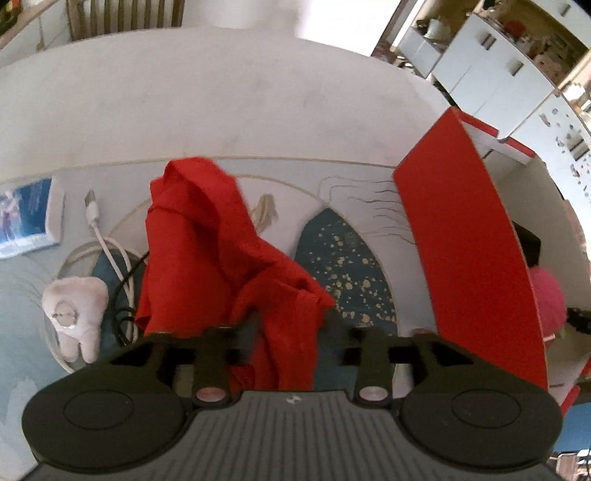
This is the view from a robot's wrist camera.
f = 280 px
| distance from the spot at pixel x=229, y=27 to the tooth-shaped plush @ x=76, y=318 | 114.7 centimetres. |
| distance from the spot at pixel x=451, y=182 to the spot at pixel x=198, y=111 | 25.0 centimetres. |
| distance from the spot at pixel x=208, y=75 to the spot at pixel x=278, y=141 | 13.7 centimetres. |
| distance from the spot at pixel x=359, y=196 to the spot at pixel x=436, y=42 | 277.4 centimetres. |
